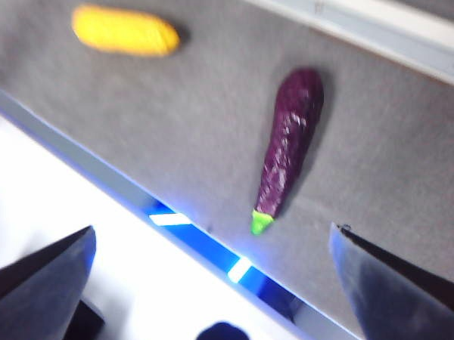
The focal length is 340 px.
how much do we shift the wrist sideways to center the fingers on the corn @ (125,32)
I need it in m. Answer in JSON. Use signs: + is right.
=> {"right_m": -0.097}
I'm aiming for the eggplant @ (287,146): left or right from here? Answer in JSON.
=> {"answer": "right"}
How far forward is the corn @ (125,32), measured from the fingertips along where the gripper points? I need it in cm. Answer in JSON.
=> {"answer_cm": 27.8}
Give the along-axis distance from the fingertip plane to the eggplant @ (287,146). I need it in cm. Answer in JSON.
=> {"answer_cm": 18.2}
